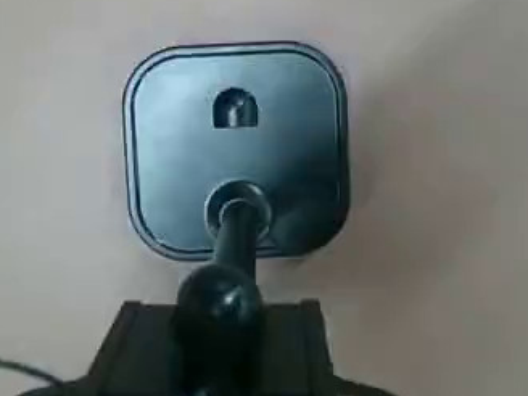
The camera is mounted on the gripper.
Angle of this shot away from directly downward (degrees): 8
